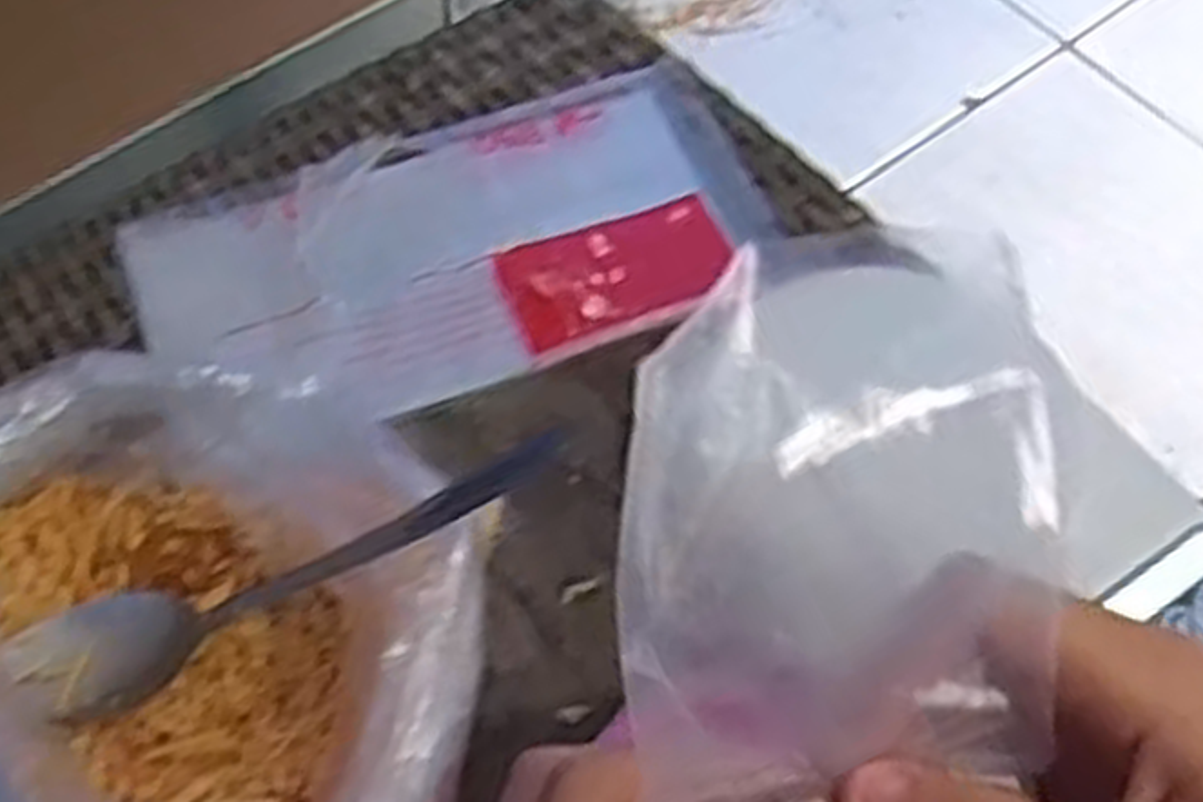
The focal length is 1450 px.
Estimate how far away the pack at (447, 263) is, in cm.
50.9
